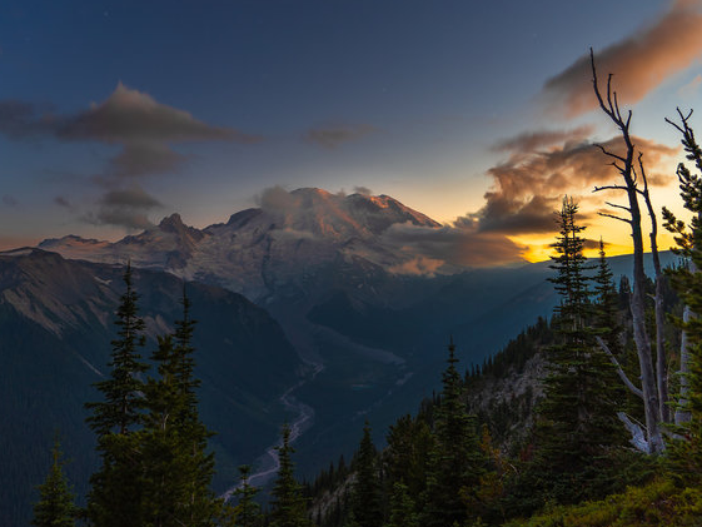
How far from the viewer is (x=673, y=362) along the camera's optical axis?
97.6ft

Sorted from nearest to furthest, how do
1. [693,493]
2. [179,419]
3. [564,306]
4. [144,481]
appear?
[693,493]
[144,481]
[179,419]
[564,306]

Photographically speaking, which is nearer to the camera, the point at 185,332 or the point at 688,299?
the point at 688,299

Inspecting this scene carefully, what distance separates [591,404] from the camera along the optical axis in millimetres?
25453

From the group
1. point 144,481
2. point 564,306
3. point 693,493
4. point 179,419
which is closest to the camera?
point 693,493

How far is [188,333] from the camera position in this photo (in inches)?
1087

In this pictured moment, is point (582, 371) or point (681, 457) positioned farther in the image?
point (582, 371)

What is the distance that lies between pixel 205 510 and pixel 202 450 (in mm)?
4054

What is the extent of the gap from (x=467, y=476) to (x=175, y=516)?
65.5 ft

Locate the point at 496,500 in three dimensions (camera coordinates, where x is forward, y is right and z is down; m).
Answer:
(23.87, 7.18, 11.85)

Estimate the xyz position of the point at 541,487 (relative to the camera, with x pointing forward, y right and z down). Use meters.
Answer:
(22.35, 8.81, 10.45)

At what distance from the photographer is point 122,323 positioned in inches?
954

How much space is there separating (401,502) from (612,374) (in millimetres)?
19446

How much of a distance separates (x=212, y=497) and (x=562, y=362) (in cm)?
1944

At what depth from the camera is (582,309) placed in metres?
26.3

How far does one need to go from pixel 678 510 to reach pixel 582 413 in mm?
13112

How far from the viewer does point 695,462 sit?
1266 centimetres

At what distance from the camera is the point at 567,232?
2874 centimetres

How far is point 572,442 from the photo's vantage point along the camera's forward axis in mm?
24678

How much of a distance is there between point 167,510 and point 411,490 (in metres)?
35.5

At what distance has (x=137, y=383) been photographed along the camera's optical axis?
22.4 meters

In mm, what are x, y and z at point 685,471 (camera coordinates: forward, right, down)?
(13394, 9157, 5692)

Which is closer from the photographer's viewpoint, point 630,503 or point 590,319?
point 630,503
